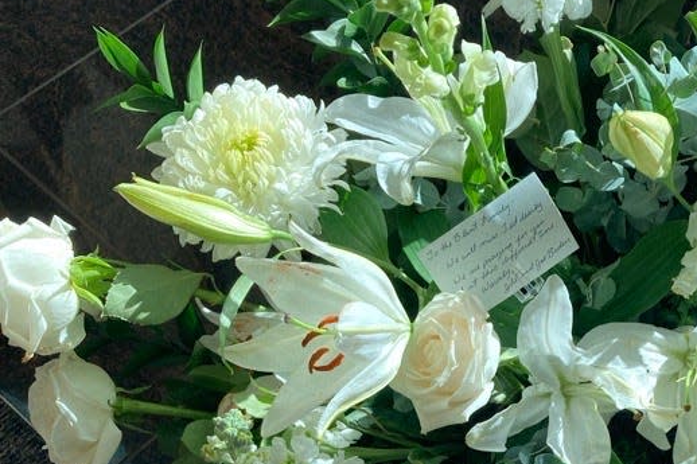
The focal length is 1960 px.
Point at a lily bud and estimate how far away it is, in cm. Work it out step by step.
Pixel: (195, 214)
Edges: (115, 186), (272, 238)
Span in the image = √((272 - 115)² + (238 - 186)²) = 165 px
True span ≈ 8.8 cm
Distance from the camera = focal length × true span / span in the image = 1960 × 8.8 / 165 = 104.5 cm
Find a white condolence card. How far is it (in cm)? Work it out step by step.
Pixel: (502, 245)
Edges: (435, 281), (561, 214)
Span in the image = √((561 - 435)² + (281 - 214)²) = 143 px
True span ≈ 8.1 cm
Distance from the camera = focal length × true span / span in the image = 1960 × 8.1 / 143 = 111.0 cm
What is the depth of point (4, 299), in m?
1.17
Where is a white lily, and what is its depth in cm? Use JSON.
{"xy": [561, 394], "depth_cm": 109.9}
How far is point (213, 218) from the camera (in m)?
1.04
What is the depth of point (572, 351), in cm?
108.3
